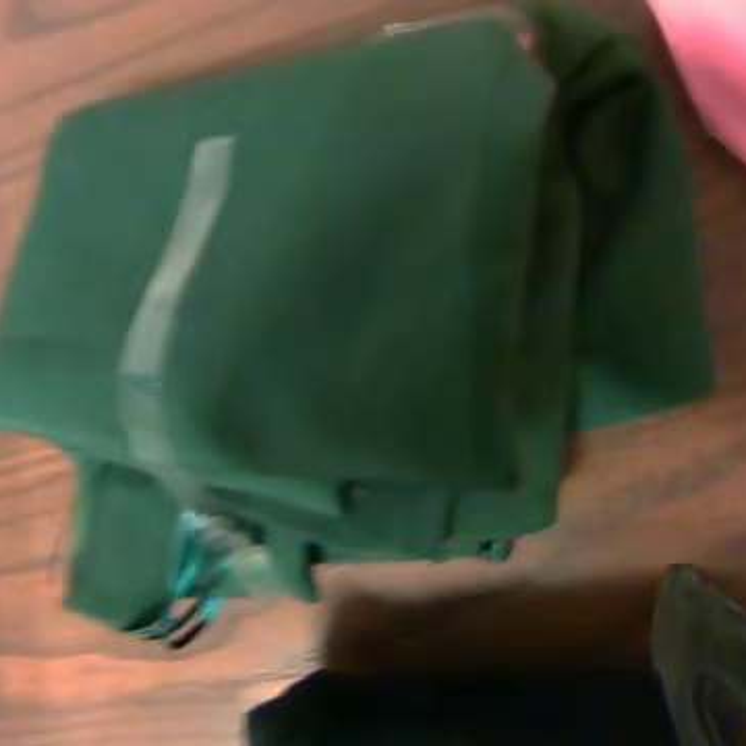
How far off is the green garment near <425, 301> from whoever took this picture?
Approximately 12.1 centimeters.
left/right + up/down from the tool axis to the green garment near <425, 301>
Right by 1.9 centimeters; up by 3.2 centimeters.
